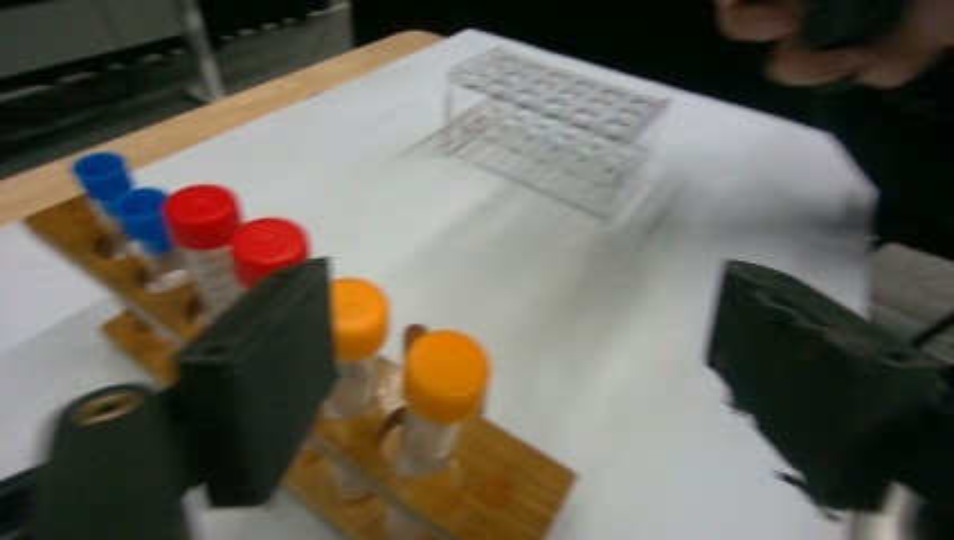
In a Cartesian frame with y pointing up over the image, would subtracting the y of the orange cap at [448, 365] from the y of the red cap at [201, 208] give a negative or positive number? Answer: positive
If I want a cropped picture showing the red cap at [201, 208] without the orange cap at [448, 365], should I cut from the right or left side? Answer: right
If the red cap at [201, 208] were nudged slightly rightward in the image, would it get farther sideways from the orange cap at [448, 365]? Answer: no
